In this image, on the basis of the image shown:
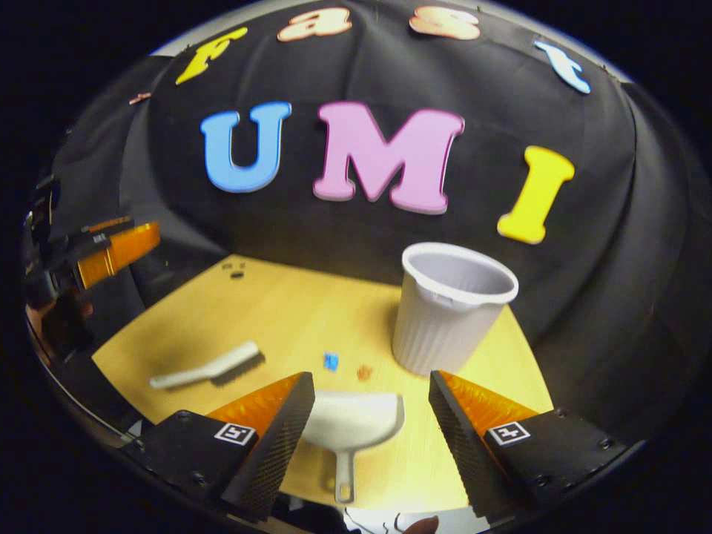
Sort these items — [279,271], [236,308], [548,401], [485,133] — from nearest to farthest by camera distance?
[548,401]
[485,133]
[236,308]
[279,271]

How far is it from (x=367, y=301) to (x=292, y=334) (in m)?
0.25

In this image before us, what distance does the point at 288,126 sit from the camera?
513mm

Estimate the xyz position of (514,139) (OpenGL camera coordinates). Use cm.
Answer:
(38.5, 36.7, -41.1)

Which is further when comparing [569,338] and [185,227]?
[185,227]

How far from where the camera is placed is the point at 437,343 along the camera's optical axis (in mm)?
364

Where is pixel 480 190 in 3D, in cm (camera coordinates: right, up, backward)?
(31.4, 22.4, -51.9)

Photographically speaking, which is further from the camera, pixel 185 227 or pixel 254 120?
pixel 185 227

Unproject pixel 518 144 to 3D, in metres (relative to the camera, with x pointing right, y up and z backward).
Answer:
(0.398, 0.356, -0.413)

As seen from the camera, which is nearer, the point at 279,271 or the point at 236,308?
the point at 236,308

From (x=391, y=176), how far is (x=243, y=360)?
0.58 metres

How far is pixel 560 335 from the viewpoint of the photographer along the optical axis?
0.61 m

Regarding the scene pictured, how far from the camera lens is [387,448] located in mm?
277

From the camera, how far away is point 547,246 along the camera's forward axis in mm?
532

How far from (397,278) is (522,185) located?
493 mm

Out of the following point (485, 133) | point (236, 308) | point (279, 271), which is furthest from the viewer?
point (279, 271)

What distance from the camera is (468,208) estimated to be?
555 mm

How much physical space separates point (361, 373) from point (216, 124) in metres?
0.88

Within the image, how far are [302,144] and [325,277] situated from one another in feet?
1.59

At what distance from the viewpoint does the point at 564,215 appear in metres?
0.46

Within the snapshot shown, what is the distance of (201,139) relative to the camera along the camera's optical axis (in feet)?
1.82

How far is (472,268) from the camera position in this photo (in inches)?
18.87

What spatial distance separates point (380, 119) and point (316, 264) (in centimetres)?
53.9
